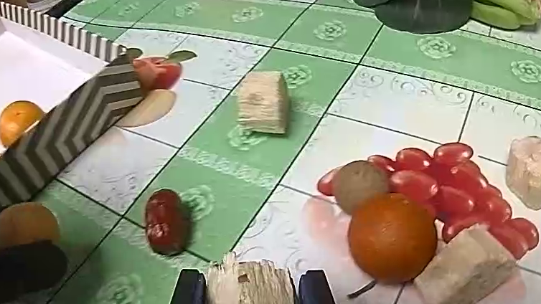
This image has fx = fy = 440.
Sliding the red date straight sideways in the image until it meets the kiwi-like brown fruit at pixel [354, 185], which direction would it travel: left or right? Right
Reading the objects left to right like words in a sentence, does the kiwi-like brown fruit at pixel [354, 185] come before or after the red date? After
